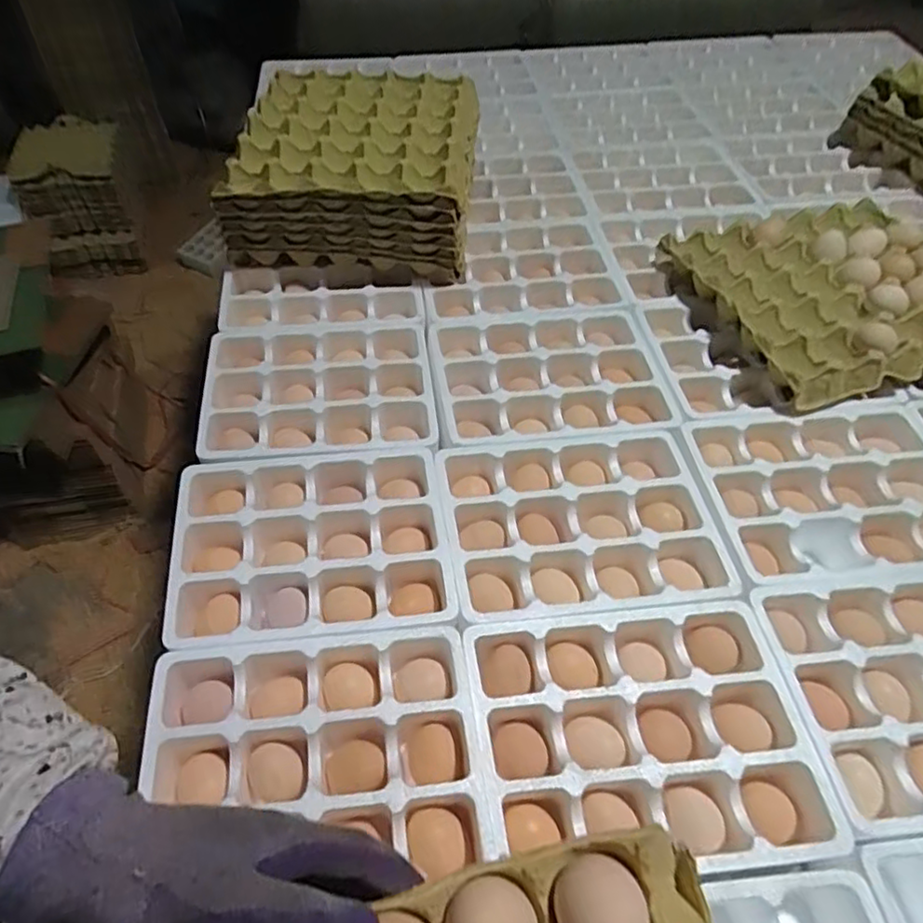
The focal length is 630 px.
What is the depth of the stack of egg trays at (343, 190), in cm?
81.3
